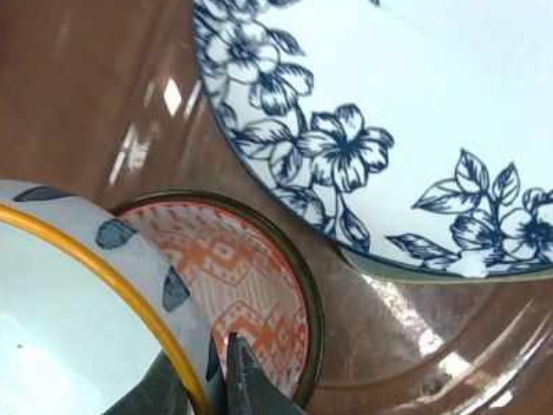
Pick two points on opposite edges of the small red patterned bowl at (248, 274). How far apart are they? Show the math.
Actual size ≈ 10.4 cm
Opposite edges: (176, 191), (315, 385)
Size in the image = √((315 - 176)² + (385 - 191)²) = 239 px
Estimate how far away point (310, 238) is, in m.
0.298
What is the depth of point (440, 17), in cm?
21.5
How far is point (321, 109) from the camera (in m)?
0.224
